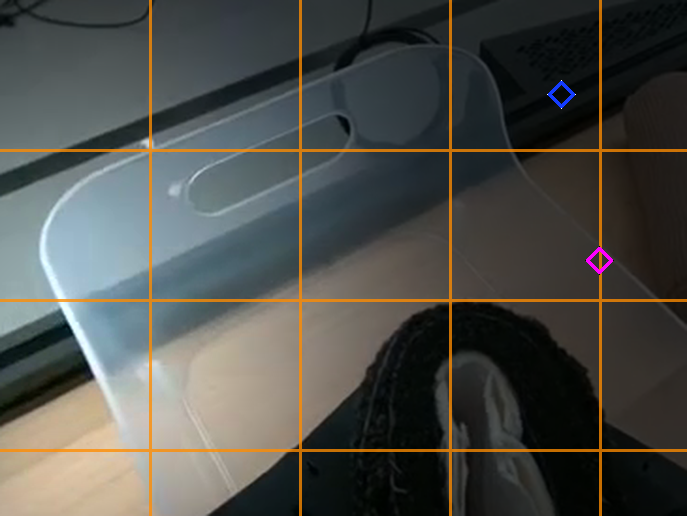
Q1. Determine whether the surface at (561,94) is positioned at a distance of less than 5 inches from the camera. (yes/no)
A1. No.

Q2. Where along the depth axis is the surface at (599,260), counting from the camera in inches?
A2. 9.3 inches.

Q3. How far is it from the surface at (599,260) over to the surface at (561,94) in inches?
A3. 3.3 inches.

